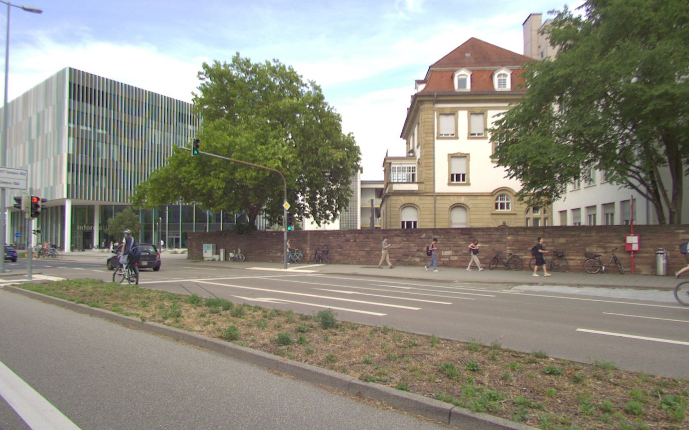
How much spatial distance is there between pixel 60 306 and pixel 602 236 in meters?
21.8

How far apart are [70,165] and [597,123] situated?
70.7m

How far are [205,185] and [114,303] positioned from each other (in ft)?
65.6

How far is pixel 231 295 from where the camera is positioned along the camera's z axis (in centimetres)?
1175

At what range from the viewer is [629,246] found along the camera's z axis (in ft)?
64.4

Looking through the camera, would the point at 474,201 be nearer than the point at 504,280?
No

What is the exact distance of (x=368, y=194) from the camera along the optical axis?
72415 mm

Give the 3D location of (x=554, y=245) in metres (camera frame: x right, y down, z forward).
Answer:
(10.53, 1.50, 21.47)

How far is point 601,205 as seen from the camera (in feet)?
104

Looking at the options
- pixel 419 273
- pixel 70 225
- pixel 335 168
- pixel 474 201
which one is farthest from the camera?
pixel 70 225

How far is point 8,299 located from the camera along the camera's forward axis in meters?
10.6

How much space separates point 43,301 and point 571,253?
70.6ft

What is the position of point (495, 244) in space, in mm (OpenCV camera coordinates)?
(8092, 1566, 22875)

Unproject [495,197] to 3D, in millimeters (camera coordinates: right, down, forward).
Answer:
(14076, -1559, 39932)

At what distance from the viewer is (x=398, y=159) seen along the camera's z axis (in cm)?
4555

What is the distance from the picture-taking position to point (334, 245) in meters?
28.3

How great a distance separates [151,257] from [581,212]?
3188cm

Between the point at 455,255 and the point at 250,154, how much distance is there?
13679mm

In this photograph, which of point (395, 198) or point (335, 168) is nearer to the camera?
point (335, 168)

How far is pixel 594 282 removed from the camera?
17005 millimetres

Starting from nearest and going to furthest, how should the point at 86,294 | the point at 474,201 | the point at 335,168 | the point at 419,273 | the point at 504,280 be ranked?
1. the point at 86,294
2. the point at 504,280
3. the point at 419,273
4. the point at 335,168
5. the point at 474,201

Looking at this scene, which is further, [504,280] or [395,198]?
[395,198]

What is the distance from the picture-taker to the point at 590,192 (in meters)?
33.0
